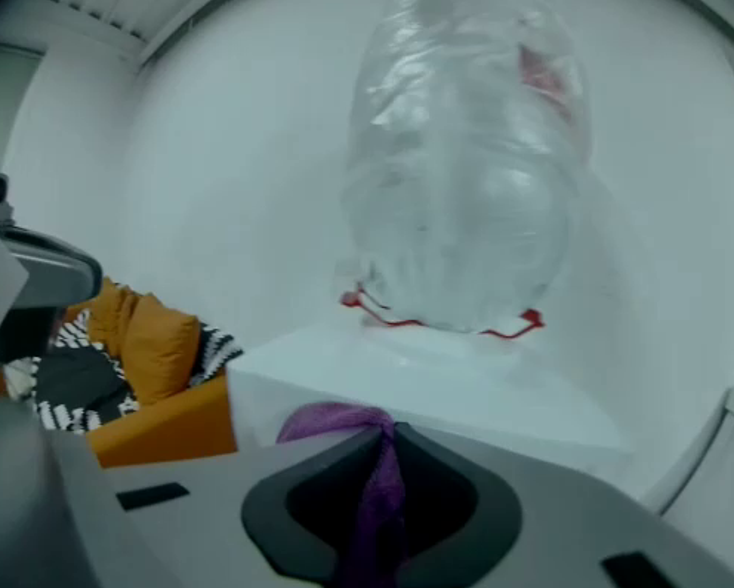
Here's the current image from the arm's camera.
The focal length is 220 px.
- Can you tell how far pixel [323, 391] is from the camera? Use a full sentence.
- Pixel [323, 391] is at a depth of 4.9 inches.
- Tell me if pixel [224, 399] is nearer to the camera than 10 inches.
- no
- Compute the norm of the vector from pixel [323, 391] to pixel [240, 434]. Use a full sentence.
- Going straight from pixel [323, 391] to pixel [240, 434] covers 3.3 inches.
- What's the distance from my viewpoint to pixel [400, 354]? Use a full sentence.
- Pixel [400, 354] is at a depth of 7.0 inches.
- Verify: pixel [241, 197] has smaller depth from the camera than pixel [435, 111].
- no
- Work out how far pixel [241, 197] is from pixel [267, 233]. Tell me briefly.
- Straight-line distance, pixel [241, 197] to pixel [267, 233]: 6.5 inches.
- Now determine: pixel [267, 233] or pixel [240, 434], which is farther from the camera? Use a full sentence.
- Depth comparison of pixel [267, 233] and pixel [240, 434]: the farther is pixel [267, 233].
